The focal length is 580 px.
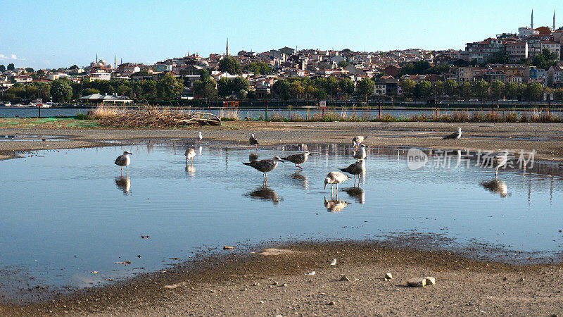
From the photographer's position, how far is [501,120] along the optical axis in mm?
37594

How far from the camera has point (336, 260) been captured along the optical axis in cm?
613

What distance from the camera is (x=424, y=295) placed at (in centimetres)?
505

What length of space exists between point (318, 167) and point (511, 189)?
4.70 metres

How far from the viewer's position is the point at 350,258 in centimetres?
621

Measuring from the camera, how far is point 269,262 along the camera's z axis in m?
6.07

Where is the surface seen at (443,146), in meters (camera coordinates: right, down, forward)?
(5.58, -0.40, 19.88)

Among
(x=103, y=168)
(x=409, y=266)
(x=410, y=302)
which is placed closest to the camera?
(x=410, y=302)

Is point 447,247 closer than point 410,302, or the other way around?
point 410,302

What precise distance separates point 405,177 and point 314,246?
6.00 metres

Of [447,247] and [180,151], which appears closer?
[447,247]

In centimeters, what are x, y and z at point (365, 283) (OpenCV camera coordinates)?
(78, 117, 539)

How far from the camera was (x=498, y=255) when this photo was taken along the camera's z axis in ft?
20.8

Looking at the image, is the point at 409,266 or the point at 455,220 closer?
the point at 409,266

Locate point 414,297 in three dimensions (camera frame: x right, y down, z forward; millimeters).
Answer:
(1149, 1204, 5004)

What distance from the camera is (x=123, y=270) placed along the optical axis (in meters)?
5.81

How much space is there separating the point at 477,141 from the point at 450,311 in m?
18.9

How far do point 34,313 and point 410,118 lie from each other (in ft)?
125

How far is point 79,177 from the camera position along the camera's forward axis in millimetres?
12102

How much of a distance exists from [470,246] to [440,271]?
3.76 feet

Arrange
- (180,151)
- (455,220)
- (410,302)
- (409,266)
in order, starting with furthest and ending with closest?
(180,151)
(455,220)
(409,266)
(410,302)

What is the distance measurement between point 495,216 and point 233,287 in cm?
472

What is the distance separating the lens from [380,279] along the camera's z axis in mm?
5512
